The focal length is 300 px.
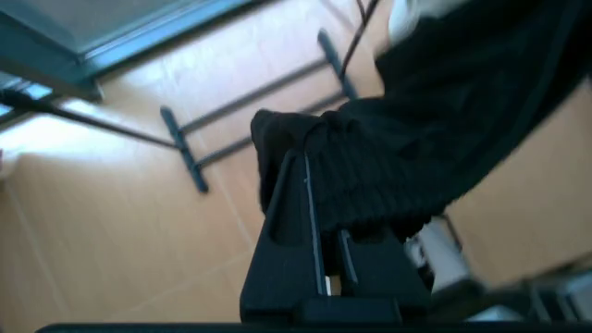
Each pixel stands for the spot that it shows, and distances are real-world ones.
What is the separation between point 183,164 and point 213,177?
0.453 feet

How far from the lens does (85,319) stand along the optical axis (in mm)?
1220

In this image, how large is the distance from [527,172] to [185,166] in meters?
1.458

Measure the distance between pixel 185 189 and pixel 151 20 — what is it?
2.349ft

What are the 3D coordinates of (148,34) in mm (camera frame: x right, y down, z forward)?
(-606, -555, 1255)

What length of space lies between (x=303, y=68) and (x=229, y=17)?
39.4cm

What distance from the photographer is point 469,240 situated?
1255 mm

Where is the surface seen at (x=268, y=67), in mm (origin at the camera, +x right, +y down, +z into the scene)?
(-106, -431, 1298)

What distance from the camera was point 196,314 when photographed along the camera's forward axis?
1.214 m

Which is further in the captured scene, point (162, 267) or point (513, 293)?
point (162, 267)

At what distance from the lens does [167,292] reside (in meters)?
1.226

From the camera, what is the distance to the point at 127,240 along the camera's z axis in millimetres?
1249

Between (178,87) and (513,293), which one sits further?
(178,87)

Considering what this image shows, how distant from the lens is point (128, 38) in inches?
49.27

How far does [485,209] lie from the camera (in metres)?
1.265

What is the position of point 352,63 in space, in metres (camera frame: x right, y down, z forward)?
(0.257, -0.448, 1.301)

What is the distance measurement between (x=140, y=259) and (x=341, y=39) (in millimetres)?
1264

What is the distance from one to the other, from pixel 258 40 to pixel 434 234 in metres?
1.043

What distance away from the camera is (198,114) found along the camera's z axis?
1.286 metres

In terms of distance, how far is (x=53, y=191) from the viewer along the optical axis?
49.85 inches
